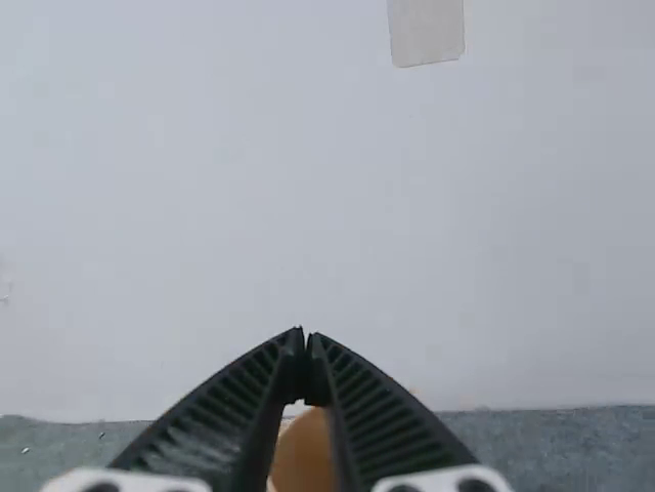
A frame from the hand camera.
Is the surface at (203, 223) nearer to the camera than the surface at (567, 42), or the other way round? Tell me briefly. The surface at (567, 42) is closer to the camera.
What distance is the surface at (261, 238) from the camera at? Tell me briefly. It's about 46.9 centimetres away.
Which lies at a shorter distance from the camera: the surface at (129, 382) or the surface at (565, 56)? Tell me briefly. Closer: the surface at (565, 56)
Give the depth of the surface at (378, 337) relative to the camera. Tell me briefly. Somewhere near 49.4 centimetres.
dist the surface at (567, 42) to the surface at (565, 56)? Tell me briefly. About 1.0 centimetres.
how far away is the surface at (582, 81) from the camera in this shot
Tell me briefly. 36.9 centimetres.
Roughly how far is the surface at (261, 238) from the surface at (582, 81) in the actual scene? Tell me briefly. approx 31.5 centimetres
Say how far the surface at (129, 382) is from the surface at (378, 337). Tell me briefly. Approximately 31.9 centimetres.
